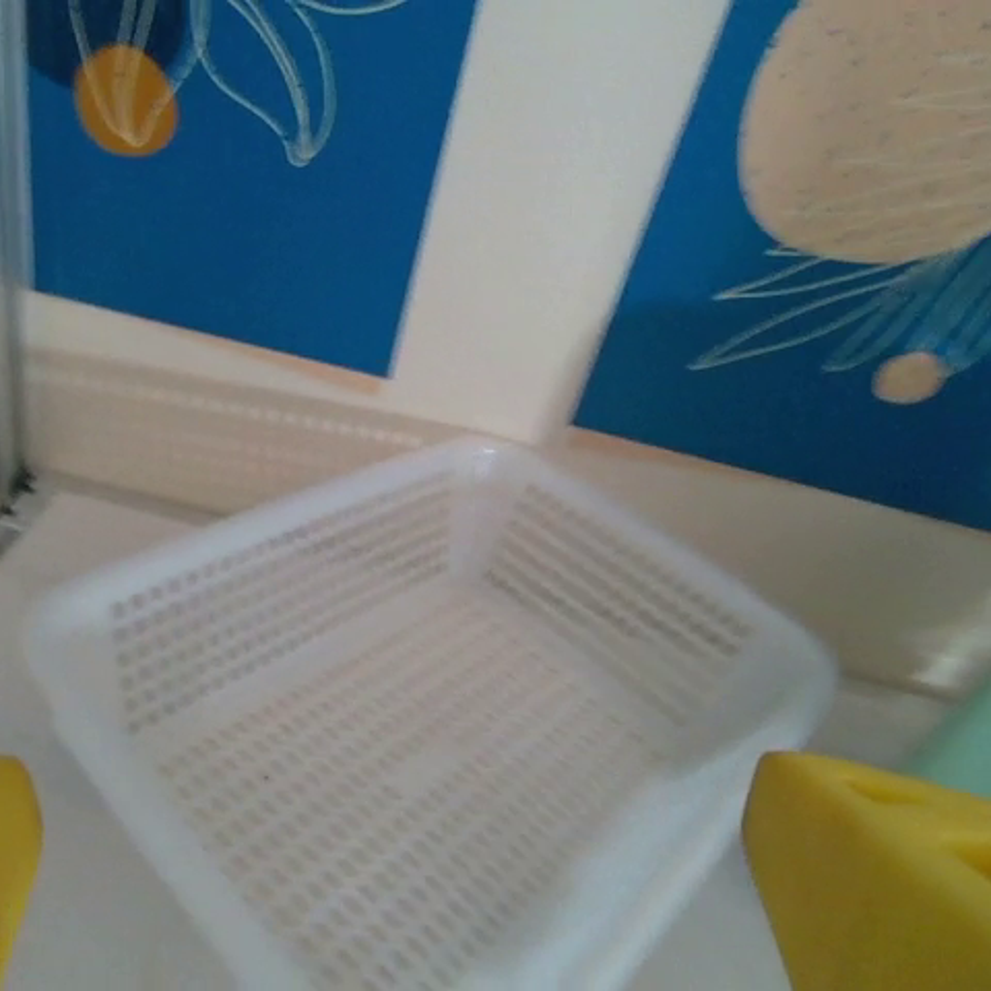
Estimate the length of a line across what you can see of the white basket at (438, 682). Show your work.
Actual span ≈ 26.9 cm
Opposite edges: (164, 545), (675, 920)
Span in pixels = sqrt((675 - 164)^2 + (920 - 545)^2) = 634 px
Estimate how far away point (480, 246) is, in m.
0.490
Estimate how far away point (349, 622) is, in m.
0.508
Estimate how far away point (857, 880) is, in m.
0.073
